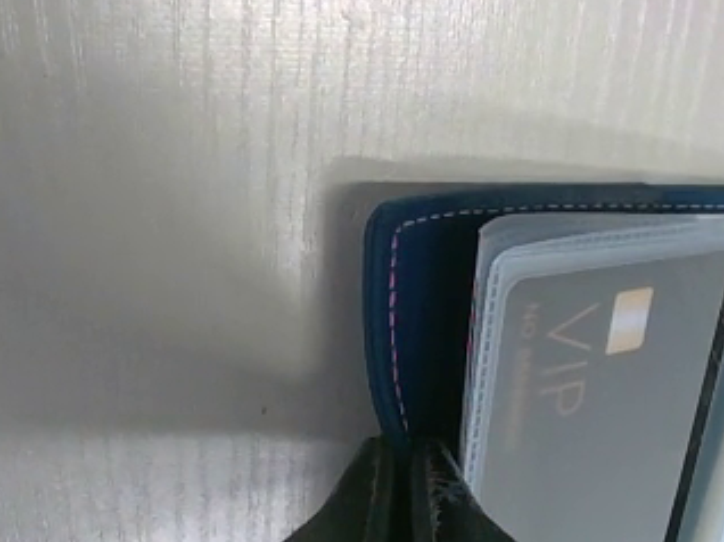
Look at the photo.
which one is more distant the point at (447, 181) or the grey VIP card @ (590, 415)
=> grey VIP card @ (590, 415)
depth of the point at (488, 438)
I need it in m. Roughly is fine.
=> 0.15
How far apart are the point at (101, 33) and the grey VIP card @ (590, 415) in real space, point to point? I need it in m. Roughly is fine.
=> 0.10
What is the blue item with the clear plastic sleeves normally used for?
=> It is normally used to hold and protect cards.
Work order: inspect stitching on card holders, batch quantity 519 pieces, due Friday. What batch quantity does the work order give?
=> 519 pieces
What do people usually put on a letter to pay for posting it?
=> A postage stamp
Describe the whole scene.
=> A dark blue holder with light stitching lies on a pale, finely streaked surface, with clear plastic sleeves and a grey card inside it. Dark gripper fingers reach in from the bottom of the view, and soft shadows fall across the surface.
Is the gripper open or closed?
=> The gripper looks closed, with its dark fingers close together at the edge of the blue holder.
